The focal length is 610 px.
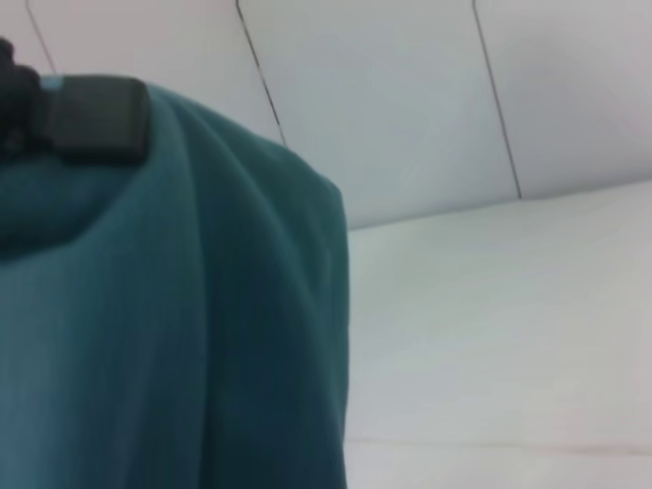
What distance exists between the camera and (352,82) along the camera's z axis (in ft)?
3.382

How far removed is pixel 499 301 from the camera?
0.616 meters

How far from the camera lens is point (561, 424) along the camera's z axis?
0.400 metres

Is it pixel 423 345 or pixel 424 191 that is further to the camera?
pixel 424 191

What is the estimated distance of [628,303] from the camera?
1.735ft

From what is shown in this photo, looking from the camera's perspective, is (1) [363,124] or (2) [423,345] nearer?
(2) [423,345]

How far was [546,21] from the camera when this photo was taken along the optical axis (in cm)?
85.0

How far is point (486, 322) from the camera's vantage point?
580mm

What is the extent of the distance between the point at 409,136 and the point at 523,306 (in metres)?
0.488

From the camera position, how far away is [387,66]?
0.989 m

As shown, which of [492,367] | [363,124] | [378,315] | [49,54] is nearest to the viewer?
[492,367]

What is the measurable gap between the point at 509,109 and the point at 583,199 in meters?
0.168

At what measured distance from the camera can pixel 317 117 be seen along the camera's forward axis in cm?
108.9

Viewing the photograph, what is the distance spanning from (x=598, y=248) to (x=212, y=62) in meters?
0.672

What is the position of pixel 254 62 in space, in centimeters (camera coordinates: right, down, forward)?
(-13.9, -32.9, 110.6)

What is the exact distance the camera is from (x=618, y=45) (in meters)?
0.816

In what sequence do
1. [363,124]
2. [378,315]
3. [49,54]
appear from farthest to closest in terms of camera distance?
[363,124] > [49,54] > [378,315]

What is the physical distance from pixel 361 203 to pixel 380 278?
0.318 metres

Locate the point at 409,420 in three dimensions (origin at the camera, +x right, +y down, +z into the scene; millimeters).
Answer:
(57, 128, 459)

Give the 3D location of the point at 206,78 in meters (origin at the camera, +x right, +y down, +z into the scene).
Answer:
(-0.203, -0.272, 1.004)

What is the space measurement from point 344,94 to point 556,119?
34.7 centimetres

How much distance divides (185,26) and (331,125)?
0.932ft

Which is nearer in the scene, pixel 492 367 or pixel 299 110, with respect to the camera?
pixel 492 367
